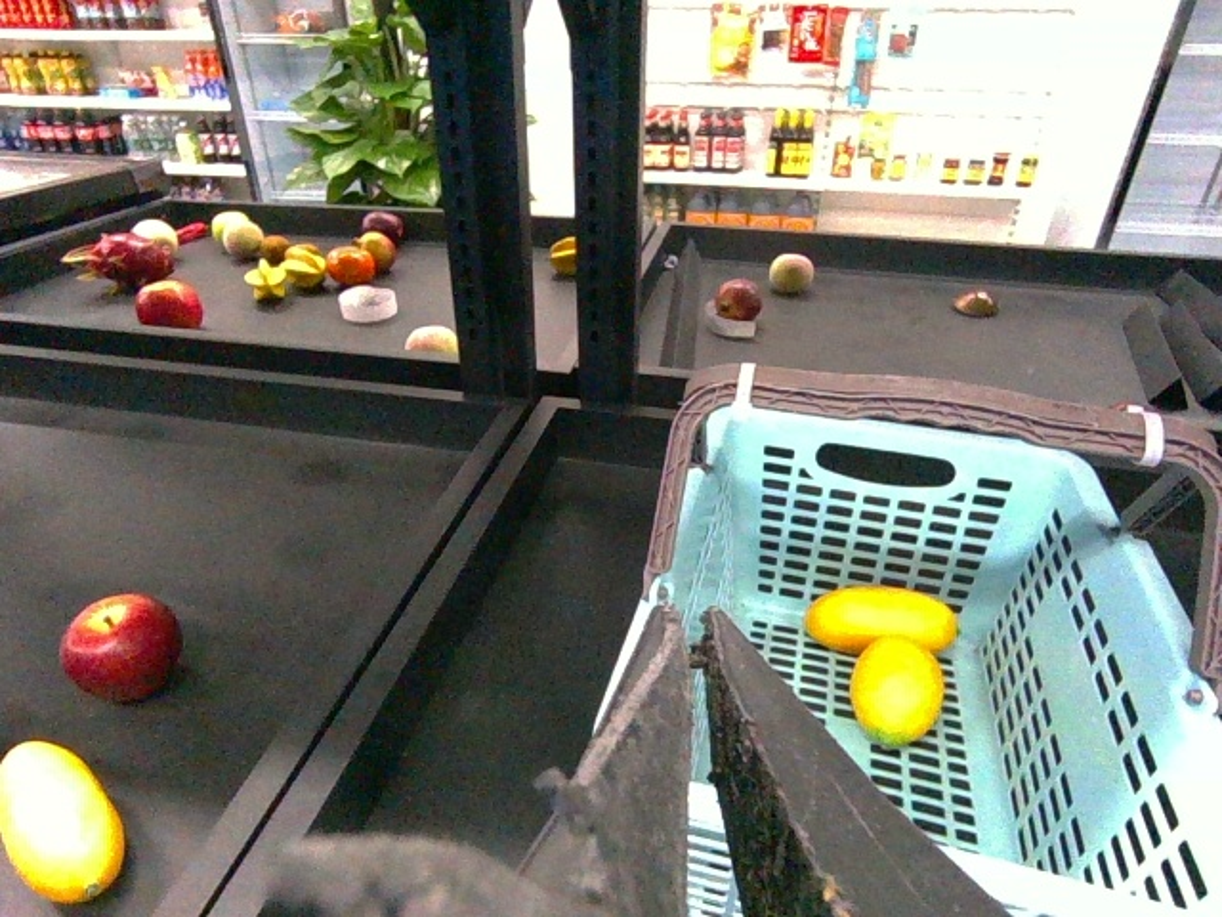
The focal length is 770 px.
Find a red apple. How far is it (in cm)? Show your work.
Location: (121, 648)
Edges: (73, 621), (170, 669)
Apparent size = √((170 − 73)² + (669 − 621)²) = 108 px
Physical size ≈ 8.2 cm
Distance from the camera = focal length × physical size ÷ apparent size = 770 × 8.2 ÷ 108 = 58.5 cm
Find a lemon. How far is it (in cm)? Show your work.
Location: (898, 688)
Edges: (884, 744), (907, 640)
Apparent size = √((907 − 884)² + (744 − 640)²) = 107 px
Physical size ≈ 7.7 cm
Distance from the camera = focal length × physical size ÷ apparent size = 770 × 7.7 ÷ 107 = 55.4 cm
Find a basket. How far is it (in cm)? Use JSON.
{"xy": [1066, 763], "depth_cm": 45.4}
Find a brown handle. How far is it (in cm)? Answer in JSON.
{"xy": [1110, 434], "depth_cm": 37.9}
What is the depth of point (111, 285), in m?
1.47
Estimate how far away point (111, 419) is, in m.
1.00
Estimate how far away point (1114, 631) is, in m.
0.44
